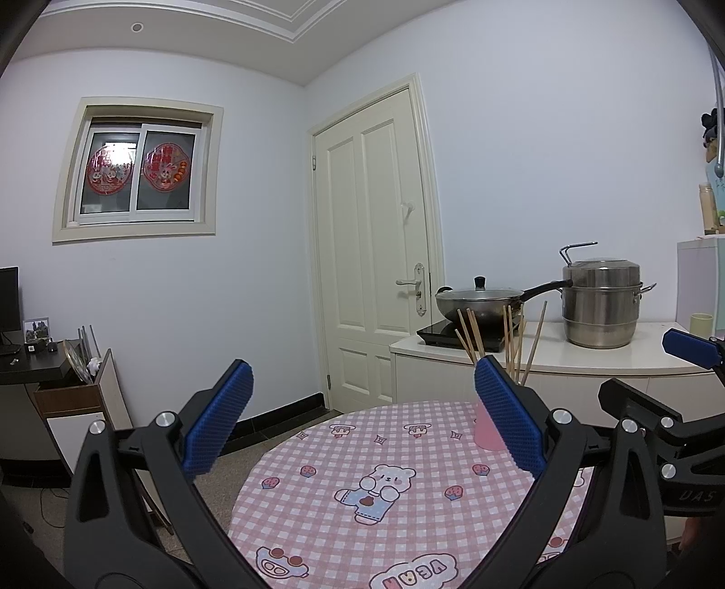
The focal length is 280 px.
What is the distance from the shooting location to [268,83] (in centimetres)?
164.3

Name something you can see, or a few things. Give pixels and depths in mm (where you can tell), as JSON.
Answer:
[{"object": "desk", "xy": [32, 367]}, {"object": "pink cup", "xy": [486, 428], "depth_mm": 385}, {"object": "chopsticks", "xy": [508, 340], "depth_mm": 458}]

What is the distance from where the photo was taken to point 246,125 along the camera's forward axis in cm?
156.0

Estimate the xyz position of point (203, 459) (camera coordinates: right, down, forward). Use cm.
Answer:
(-5.2, 5.8, 6.5)

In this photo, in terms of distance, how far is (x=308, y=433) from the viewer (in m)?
0.488

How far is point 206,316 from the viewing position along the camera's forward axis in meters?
1.401

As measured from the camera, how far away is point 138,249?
1.117 metres

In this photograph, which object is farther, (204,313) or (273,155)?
(273,155)

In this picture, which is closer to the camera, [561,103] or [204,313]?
[561,103]

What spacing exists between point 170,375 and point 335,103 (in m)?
2.006

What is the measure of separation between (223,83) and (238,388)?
82.67 inches

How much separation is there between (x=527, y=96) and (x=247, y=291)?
180.9 centimetres

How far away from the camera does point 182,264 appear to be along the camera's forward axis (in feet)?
4.291

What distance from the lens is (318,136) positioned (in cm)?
179.2

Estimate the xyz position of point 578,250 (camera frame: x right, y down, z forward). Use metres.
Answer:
(0.810, -0.110, 0.831)

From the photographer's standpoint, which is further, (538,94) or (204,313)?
(204,313)

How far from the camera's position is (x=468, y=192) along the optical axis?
113.2cm

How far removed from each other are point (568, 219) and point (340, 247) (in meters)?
1.270
